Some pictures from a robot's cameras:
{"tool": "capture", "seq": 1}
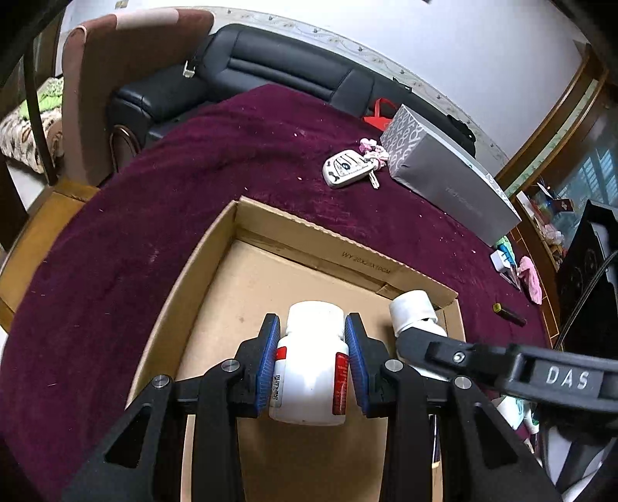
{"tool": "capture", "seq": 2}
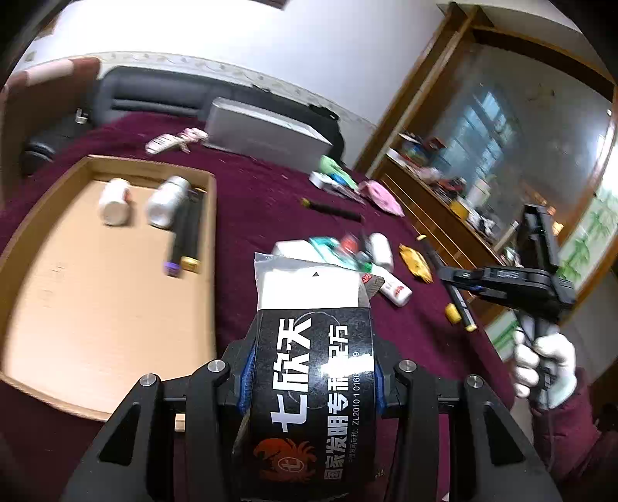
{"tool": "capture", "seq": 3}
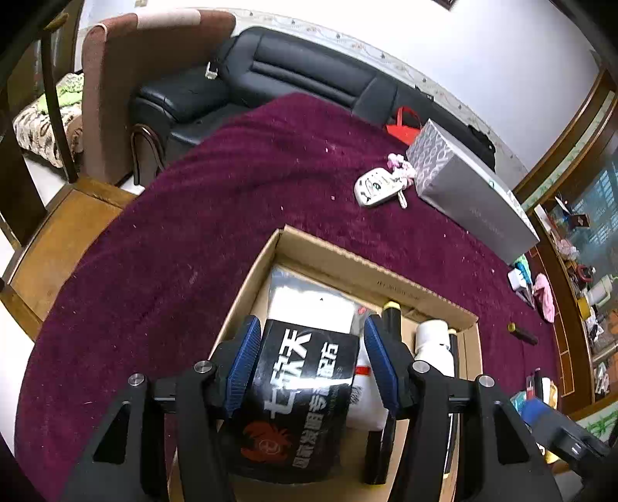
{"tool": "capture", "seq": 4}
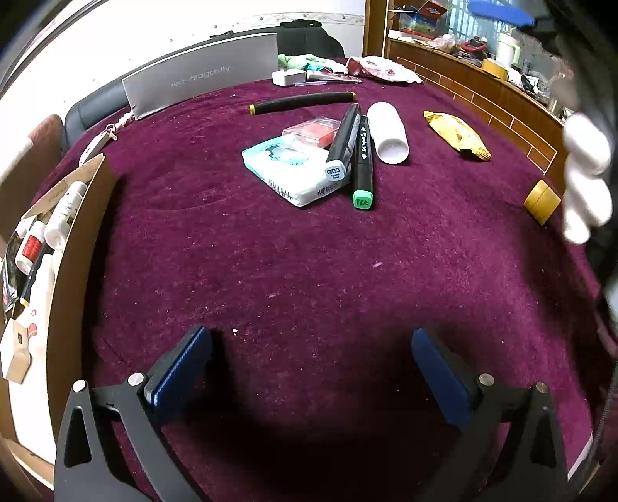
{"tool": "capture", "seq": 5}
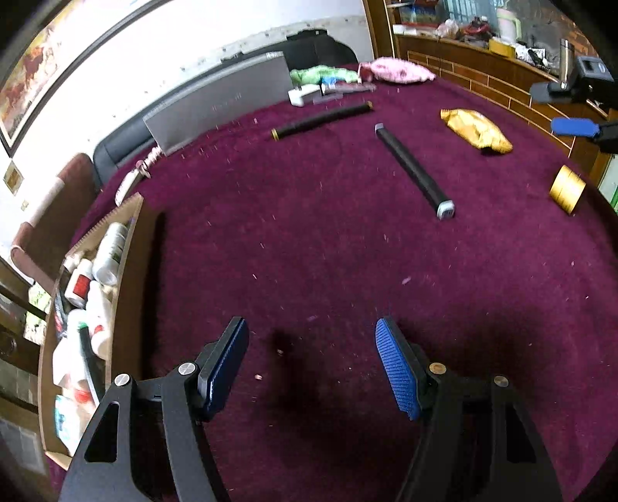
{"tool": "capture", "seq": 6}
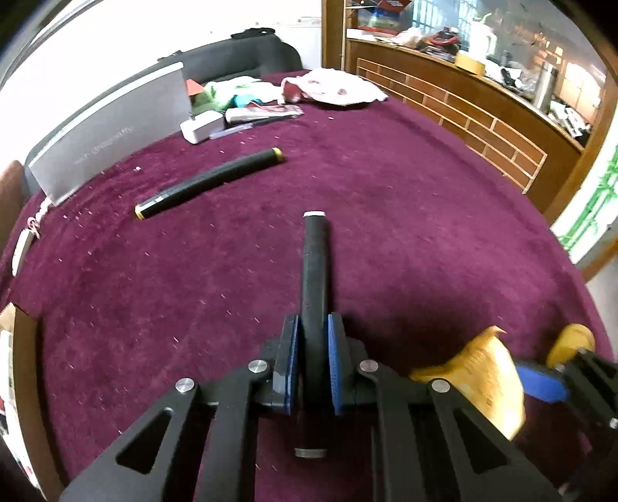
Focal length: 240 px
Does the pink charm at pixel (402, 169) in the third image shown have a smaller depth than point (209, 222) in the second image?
No
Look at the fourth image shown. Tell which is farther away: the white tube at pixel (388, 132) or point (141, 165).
Point (141, 165)
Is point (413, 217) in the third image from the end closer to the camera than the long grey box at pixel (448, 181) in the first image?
Yes
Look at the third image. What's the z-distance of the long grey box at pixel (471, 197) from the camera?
29.6 cm
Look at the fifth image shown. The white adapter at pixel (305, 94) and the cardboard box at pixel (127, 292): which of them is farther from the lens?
The white adapter
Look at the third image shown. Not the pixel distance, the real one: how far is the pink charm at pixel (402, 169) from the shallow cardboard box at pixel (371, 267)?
26.3 cm
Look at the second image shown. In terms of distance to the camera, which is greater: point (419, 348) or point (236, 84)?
Point (236, 84)
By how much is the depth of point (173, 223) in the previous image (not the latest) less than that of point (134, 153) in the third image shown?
60.7 cm
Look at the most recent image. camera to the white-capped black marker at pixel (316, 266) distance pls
13.4 cm
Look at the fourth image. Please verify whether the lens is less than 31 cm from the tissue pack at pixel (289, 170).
Yes
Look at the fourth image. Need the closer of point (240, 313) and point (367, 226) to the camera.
Point (240, 313)
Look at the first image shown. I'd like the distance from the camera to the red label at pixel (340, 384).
8.4 cm
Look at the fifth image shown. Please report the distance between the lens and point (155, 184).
31.0 cm
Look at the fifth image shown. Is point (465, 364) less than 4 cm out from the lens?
No
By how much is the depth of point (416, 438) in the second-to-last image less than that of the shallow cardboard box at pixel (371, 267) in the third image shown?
7.2 cm
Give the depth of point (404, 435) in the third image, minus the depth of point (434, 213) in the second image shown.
-94.1 cm
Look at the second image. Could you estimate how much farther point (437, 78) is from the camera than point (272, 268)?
95.7 cm
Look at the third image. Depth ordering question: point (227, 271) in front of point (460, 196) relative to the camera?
Yes
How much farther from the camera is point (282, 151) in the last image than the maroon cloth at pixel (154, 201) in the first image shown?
8.1 cm
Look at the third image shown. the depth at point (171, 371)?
10.4 cm
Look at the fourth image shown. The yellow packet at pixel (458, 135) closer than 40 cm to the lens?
Yes
